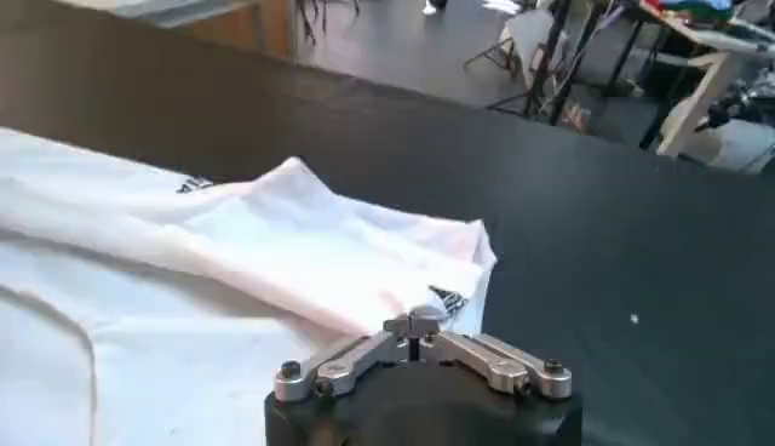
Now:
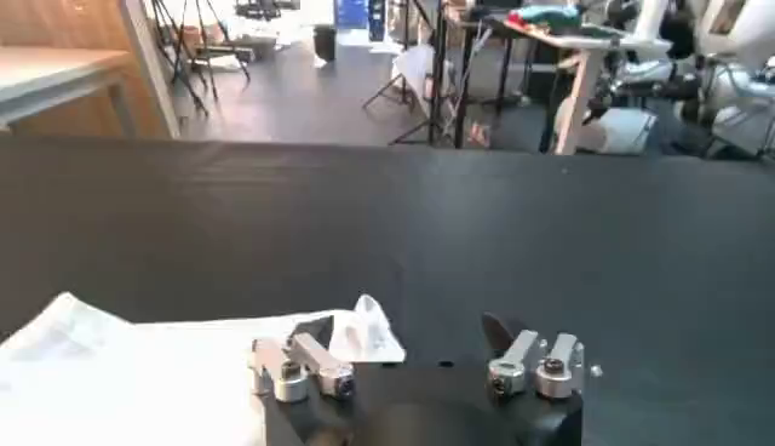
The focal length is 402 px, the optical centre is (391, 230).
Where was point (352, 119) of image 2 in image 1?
[450, 75]
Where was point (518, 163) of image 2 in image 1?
[615, 153]
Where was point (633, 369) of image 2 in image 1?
[666, 333]
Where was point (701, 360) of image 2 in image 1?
[727, 344]
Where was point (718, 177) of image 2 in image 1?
out of view
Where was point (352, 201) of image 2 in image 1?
[462, 153]
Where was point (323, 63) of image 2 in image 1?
[433, 10]
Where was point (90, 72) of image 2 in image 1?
out of view
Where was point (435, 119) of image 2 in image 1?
[535, 92]
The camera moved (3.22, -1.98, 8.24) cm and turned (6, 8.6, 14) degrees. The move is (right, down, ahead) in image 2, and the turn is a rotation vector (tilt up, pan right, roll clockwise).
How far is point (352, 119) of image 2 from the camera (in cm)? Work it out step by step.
Same point in image 1: (450, 75)
Lens distortion: small
Without the rotation = (450, 75) rotated by (-6, -8.6, -14) degrees = (356, 120)
Shift in x = 356 - 352 = 4 px, too small to triangulate
Depth by eye ≈ 317.4 cm
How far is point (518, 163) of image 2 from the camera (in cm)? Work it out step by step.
Same point in image 1: (615, 153)
Lens distortion: small
Without the rotation = (615, 153) rotated by (-6, -8.6, -14) degrees = (521, 159)
Shift in y = 159 - 163 = -4 px, too small to triangulate
Depth by eye ≈ 48.8 cm
